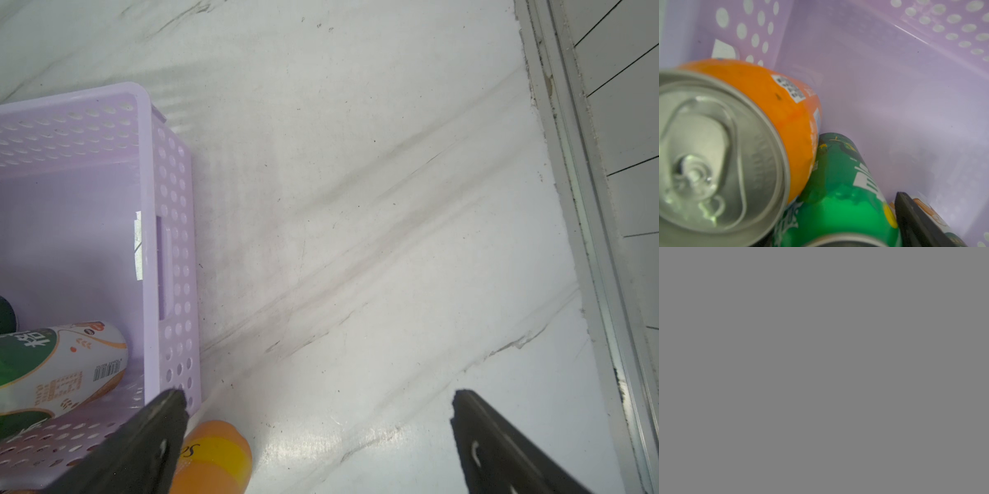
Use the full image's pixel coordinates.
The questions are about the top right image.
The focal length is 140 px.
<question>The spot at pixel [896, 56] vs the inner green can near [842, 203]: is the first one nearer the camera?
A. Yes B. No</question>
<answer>B</answer>
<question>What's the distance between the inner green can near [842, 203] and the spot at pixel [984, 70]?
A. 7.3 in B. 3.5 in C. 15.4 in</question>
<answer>A</answer>
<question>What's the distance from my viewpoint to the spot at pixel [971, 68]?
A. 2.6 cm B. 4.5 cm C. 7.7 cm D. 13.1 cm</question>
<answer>D</answer>
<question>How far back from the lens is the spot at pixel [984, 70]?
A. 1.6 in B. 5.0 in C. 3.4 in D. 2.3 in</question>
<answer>B</answer>
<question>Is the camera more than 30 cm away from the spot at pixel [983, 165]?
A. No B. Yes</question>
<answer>A</answer>
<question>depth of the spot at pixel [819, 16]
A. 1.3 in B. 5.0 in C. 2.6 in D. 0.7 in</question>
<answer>B</answer>
